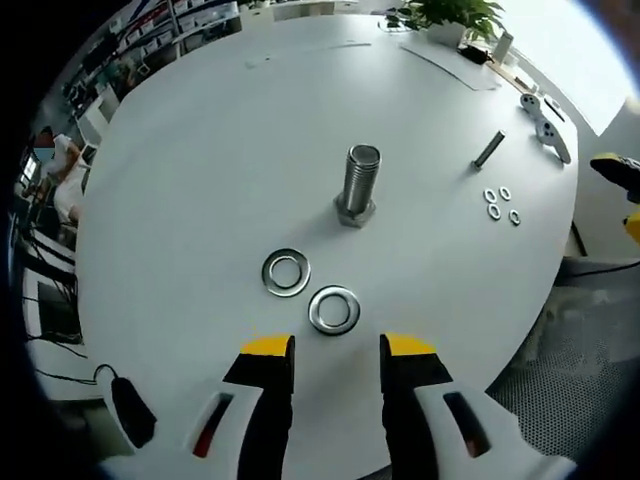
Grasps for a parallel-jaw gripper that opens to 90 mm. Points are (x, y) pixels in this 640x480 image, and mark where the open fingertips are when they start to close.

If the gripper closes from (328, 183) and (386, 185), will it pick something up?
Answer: Yes

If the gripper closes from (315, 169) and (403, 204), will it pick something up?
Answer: Yes

